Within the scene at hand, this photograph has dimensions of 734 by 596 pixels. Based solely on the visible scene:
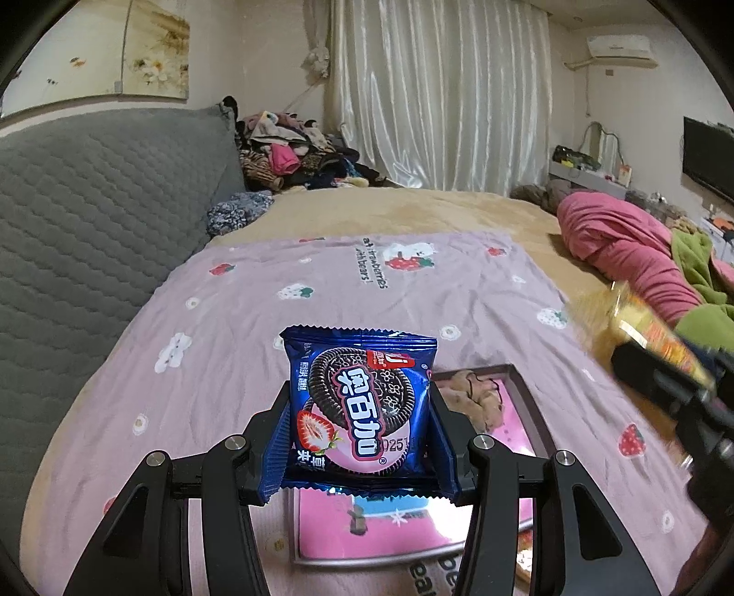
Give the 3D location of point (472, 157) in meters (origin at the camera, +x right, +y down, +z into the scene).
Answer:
(1.014, -1.443, 2.179)

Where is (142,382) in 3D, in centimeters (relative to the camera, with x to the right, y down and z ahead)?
(-36.6, 11.4, 35.8)

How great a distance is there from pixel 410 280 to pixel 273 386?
1.172ft

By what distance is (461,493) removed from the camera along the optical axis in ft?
0.205

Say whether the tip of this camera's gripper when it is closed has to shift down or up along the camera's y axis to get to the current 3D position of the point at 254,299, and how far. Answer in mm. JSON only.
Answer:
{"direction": "up", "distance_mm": 65}

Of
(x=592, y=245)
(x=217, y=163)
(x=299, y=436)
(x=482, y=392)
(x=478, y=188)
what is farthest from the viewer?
(x=478, y=188)

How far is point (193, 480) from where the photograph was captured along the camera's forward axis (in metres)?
0.060

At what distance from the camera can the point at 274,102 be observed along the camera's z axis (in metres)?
1.830

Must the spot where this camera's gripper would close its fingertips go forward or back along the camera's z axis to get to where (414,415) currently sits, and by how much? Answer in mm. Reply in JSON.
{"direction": "back", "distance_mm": 34}

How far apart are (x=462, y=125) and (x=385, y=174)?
89.7 cm

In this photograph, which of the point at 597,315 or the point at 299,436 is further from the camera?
the point at 597,315

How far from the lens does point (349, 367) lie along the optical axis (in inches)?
4.27

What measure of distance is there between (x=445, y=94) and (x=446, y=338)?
244.5cm

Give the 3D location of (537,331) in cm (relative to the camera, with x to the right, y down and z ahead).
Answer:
(32.1, 3.2, 45.0)

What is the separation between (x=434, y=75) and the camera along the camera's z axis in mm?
1701

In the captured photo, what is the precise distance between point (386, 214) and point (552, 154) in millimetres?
2622

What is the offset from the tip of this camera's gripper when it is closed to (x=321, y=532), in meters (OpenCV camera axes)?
(-0.042, 0.190, 0.096)

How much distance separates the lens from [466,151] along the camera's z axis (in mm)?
2139

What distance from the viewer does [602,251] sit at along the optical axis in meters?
0.602

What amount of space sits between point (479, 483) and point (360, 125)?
246.2 centimetres

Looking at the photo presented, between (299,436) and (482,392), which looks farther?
(482,392)

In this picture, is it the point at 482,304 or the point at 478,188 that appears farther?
the point at 478,188

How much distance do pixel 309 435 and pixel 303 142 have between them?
183.9cm

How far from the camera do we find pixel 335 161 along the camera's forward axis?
62.04 inches

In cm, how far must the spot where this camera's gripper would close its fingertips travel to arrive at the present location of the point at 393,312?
37.8

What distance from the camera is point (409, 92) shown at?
177.9 cm

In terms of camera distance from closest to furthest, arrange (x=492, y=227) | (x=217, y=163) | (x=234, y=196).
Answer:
(x=492, y=227)
(x=217, y=163)
(x=234, y=196)
